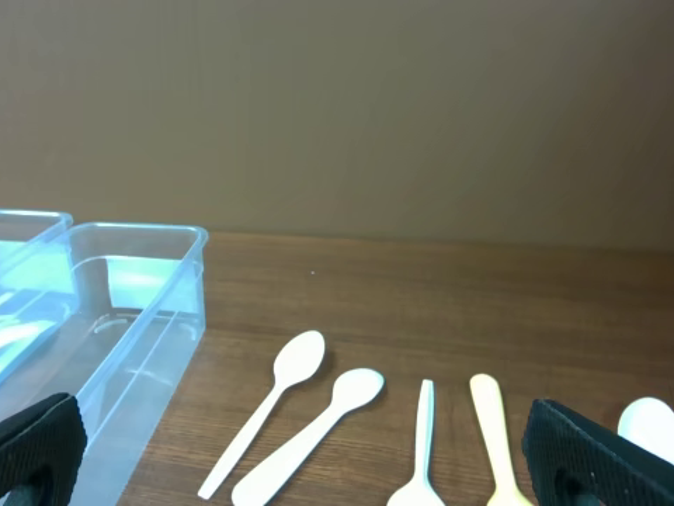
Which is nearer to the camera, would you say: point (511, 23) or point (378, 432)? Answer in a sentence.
That would be point (378, 432).

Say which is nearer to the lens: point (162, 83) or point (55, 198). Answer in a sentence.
The nearer one is point (162, 83).

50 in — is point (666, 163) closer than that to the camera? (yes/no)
yes

